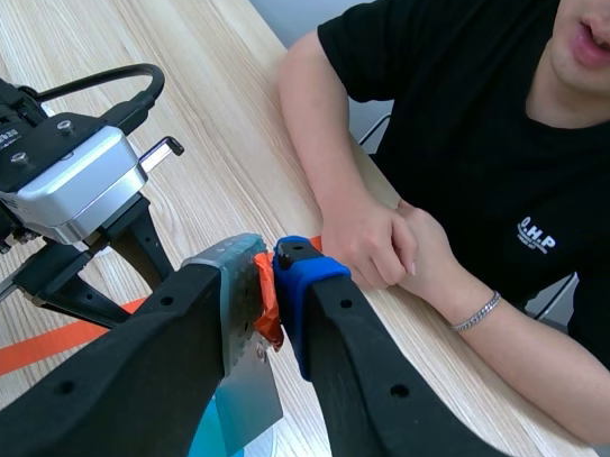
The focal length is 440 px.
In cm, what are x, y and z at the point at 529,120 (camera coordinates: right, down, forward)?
(25.2, -12.1, 48.9)

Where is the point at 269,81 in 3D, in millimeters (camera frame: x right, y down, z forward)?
(-52, -214, 647)

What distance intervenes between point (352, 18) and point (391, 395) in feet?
1.936

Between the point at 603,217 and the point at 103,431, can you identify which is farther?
the point at 603,217

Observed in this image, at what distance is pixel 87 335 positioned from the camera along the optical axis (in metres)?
0.357

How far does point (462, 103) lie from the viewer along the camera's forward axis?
1.737 ft

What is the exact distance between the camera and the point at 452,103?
53.9cm

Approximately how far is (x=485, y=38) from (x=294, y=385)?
0.430 m

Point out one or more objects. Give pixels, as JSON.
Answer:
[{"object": "flat grey metal strip", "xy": [247, 396]}]

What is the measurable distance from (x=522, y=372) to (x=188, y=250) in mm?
379

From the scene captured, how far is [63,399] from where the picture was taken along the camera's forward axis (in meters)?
0.062

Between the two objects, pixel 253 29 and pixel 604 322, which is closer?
pixel 604 322

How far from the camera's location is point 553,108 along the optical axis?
0.472m

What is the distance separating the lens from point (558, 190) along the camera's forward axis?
0.494m

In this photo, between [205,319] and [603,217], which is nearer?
[205,319]

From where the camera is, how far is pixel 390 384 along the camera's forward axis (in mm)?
67

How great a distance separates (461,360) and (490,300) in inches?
3.05

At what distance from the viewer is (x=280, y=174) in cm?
54.6
